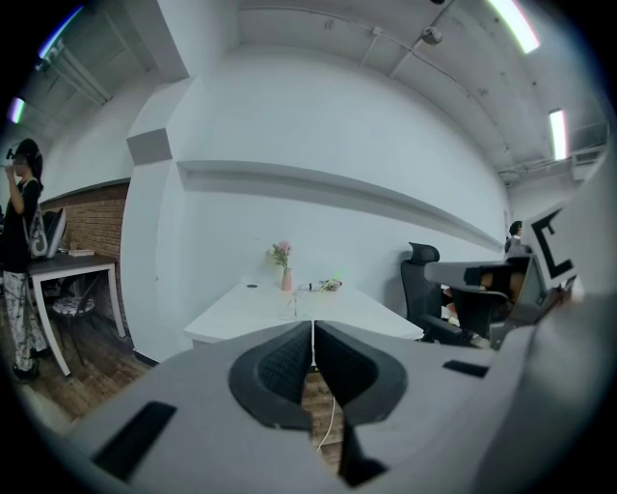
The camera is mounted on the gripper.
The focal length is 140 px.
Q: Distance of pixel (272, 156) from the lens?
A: Roughly 76.2 centimetres from the viewpoint.
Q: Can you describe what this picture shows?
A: A fisheye view from a gripper shows a white table with flowers in a vase against a white wall, with a black office chair to the right and a person standing by another table on the left.
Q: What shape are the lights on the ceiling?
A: Long, thin rectangles
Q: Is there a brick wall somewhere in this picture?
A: Yes, part of a brick wall is visible on the left.
